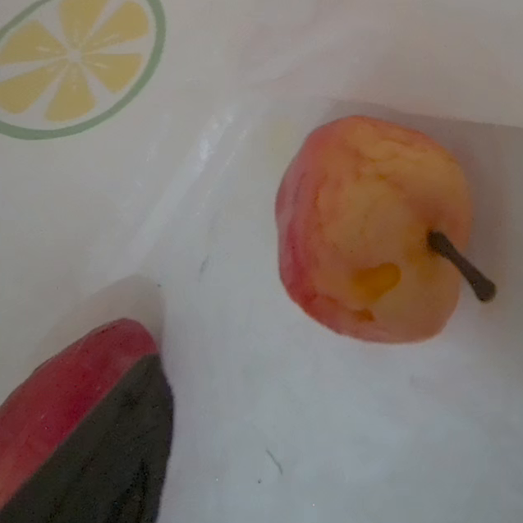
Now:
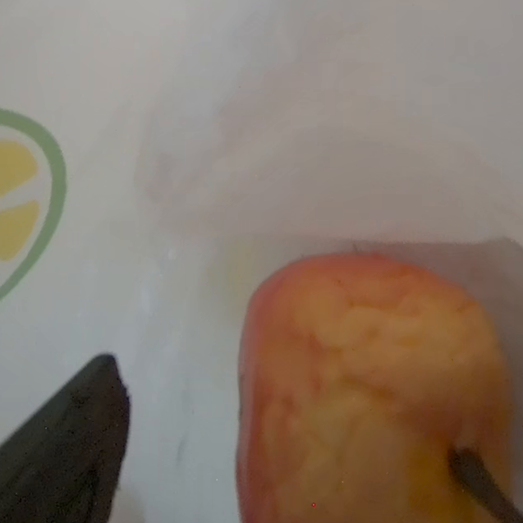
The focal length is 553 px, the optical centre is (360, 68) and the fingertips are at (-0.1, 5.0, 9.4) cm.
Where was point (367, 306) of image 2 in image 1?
[393, 141]
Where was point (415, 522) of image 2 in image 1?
[404, 261]
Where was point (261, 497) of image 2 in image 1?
[312, 233]
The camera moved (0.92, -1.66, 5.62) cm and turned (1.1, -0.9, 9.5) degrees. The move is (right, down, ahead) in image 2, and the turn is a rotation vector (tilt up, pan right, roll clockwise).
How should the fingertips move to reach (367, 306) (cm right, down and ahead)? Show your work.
Same point in image 1: (393, 141)
Lens distortion: small
Corrected for the turn = (393, 141) rotated by (-1.1, 0.9, -9.5) degrees = (414, 145)
Disparity in y = 145 - 306 = -161 px
Pixels from centre = 145 - 68 = 77 px
Depth = (focal length * move down - pixels from centre * move ahead) / disparity = (553 * (-1.66) - 77 * 5.62) / (-161) = (-917.98 - 432.74) / (-161) = -1350.72 / (-161) = 8.4 cm
Right of the camera ~ 0.1 cm
Down from the camera ~ 3.4 cm
From the fingertips = (right, down, depth) - fingertips = (0.1, 3.4, 8.4) - (-0.1, 5.0, 9.4) = (0.2, -1.6, -1.0) cm
Between the fingers? no
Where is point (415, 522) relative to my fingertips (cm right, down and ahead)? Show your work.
Same point in image 1: (404, 261)
Lens distortion: small
Corrected for the turn = (404, 261) rotated by (-1.1, 0.9, -9.5) degrees = (445, 263)
Disparity in y = 263 - 522 = -259 px
Pixels from centre = 263 - 68 = 195 px
Depth = (focal length * move down - pixels from centre * move ahead) / disparity = (553 * (-1.66) - 195 * 5.62) / (-259) = (-917.98 - 1095.9) / (-259) = -2013.88 / (-259) = 7.8 cm
Right of the camera ~ 0.8 cm
Down from the camera ~ 6.0 cm
From the fingertips = (right, down, depth) - fingertips = (0.8, 6.0, 7.8) - (-0.1, 5.0, 9.4) = (0.9, 1.0, -1.6) cm
Between the fingers? yes
